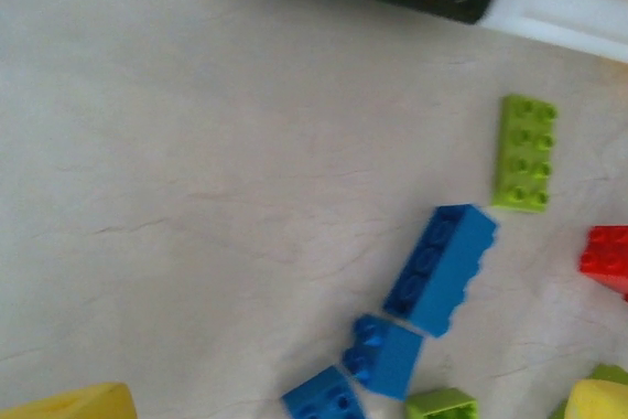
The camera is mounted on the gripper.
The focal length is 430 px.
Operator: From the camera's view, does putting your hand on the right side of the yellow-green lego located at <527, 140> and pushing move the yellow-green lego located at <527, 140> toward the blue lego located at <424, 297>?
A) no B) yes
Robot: B)
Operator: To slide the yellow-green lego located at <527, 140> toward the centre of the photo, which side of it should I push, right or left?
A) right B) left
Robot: A)
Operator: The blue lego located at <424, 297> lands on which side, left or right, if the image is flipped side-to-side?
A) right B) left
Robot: B)
